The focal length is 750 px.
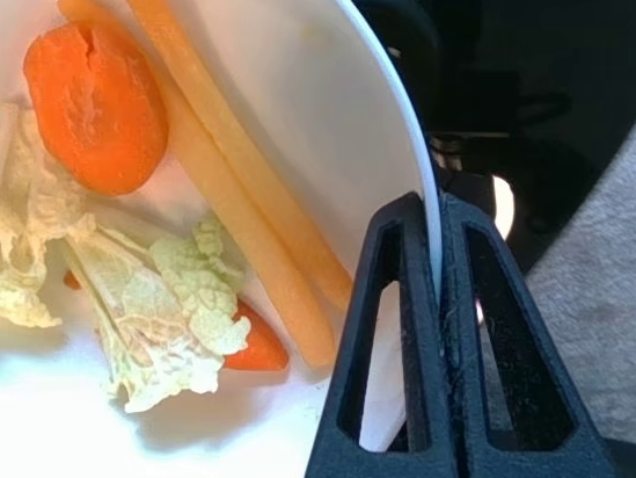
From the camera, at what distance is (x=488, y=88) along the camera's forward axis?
309 mm

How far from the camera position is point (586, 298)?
772 millimetres

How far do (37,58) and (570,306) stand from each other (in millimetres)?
711

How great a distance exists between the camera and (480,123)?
0.313 meters

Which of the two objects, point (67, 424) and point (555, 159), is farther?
point (555, 159)

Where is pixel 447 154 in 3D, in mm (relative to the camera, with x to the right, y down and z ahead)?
(56, -36, 318)

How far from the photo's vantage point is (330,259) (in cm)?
15.5

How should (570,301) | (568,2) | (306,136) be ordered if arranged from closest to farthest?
(306,136) < (568,2) < (570,301)

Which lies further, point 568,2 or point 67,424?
point 568,2

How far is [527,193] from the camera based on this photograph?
31.5 cm

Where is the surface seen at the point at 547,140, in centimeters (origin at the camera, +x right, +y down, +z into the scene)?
(9.7, -4.1, 30.9)

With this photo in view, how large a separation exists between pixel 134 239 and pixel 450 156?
18.2 cm

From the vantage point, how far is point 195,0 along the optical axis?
0.149 m

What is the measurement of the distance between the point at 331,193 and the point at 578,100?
18.7cm

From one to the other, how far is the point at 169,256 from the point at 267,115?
1.49 inches

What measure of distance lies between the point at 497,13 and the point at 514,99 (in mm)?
35

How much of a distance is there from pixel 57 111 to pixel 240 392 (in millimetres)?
72

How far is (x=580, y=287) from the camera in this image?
2.527 feet

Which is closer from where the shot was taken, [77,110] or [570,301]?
[77,110]

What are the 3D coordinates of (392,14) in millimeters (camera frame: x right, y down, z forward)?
(31, -92, 308)

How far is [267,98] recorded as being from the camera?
0.500 feet

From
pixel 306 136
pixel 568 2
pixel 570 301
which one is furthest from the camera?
pixel 570 301

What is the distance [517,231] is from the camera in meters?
0.315
